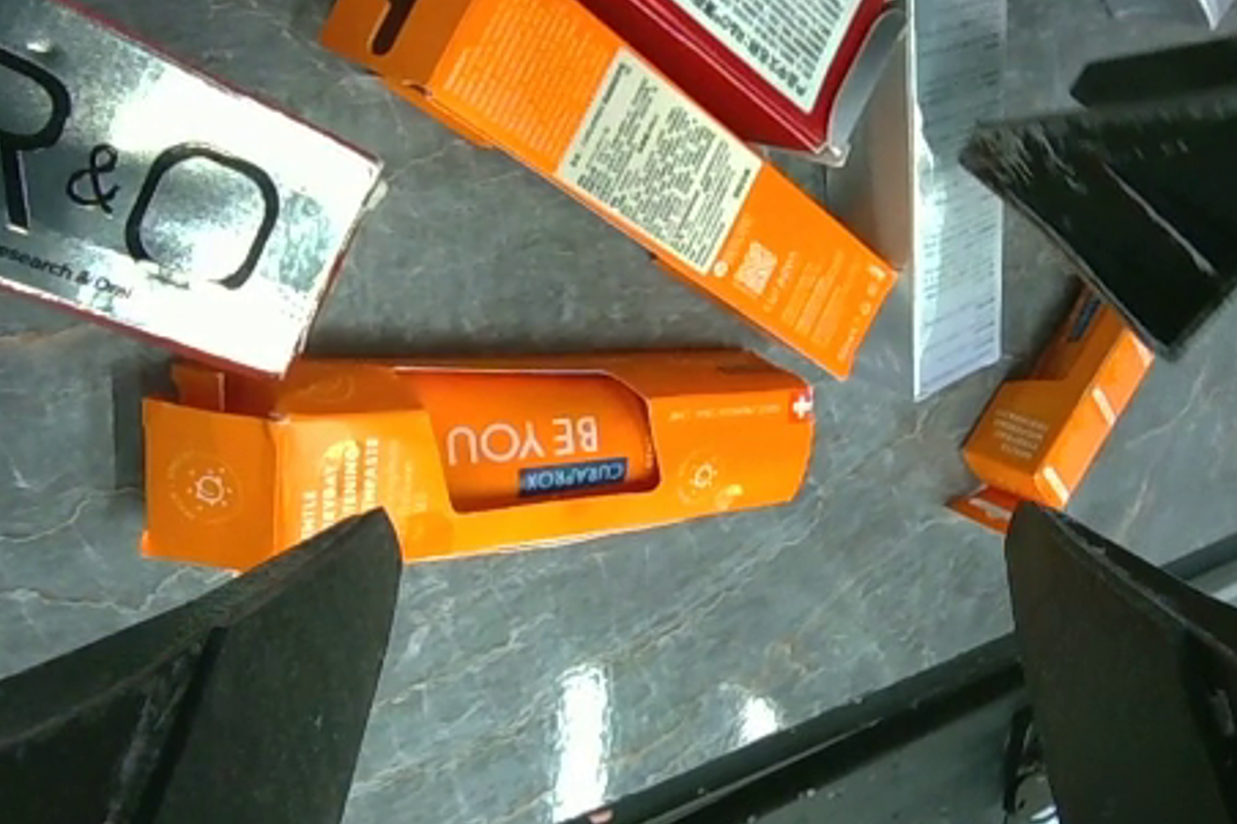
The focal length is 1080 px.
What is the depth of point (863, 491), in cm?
40.6
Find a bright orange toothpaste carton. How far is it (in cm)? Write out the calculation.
Pixel: (1044, 425)
Endpoints: (999, 386), (1102, 448)
Size in pixels = sqrt((1102 - 999)^2 + (448 - 386)^2) = 120 px
True size: about 4.7 cm
Distance from the camera = focal length * true size / size in pixels = 1080 * 4.7 / 120 = 42.3 cm
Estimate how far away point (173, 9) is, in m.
0.214
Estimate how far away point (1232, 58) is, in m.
0.312
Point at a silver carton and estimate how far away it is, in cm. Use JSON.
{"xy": [12, 143], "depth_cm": 17.0}
